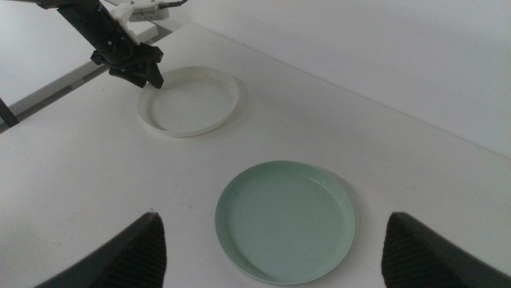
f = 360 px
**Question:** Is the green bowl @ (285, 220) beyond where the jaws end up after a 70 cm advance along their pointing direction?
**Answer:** no

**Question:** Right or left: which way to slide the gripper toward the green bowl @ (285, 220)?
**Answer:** right

